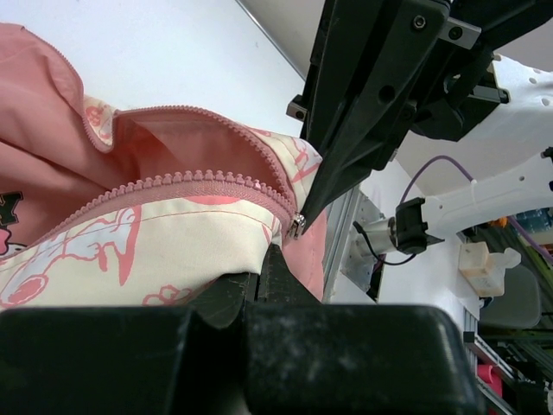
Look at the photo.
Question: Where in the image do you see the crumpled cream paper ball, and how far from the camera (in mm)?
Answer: No crumpled cream paper ball in view.

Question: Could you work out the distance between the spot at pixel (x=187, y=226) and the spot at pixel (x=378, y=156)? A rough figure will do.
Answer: 147 millimetres.

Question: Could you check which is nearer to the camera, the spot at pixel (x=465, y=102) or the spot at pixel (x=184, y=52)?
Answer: The spot at pixel (x=465, y=102).

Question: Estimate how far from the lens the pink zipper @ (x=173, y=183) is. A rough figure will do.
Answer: 119 millimetres.

